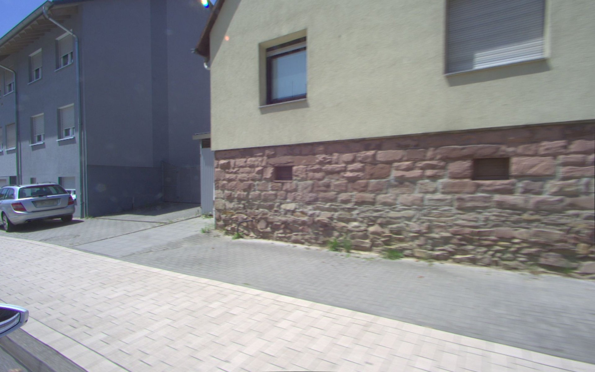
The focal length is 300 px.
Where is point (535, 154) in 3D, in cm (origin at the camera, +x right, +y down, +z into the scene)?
(333, -50, 427)

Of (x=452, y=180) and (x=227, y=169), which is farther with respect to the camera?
(x=227, y=169)

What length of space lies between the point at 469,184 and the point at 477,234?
0.75 m

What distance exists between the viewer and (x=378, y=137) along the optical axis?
5376mm

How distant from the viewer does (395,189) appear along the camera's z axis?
5382mm

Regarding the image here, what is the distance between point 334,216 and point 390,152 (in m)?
1.61

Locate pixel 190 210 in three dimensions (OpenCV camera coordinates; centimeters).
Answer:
(-388, 66, 1101)

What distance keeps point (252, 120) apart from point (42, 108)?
1262 centimetres

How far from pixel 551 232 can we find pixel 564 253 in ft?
0.98

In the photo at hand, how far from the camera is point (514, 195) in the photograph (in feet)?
14.5

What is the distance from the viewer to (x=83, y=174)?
451 inches

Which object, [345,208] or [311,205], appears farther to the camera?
[311,205]

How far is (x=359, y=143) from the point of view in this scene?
5.66 metres

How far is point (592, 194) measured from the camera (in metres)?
4.01

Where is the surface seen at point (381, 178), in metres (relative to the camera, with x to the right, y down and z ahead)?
(1.49, -0.23, 5.46)

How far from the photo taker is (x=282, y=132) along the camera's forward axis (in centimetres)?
654

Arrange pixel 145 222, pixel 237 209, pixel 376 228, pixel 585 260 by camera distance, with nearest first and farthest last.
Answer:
pixel 585 260, pixel 376 228, pixel 237 209, pixel 145 222

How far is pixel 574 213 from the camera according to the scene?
4.10 meters

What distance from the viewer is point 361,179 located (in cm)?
567

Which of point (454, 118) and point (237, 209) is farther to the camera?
point (237, 209)

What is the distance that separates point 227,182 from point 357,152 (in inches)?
133

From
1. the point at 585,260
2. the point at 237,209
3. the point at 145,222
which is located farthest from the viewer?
the point at 145,222

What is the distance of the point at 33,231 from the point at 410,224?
1080cm
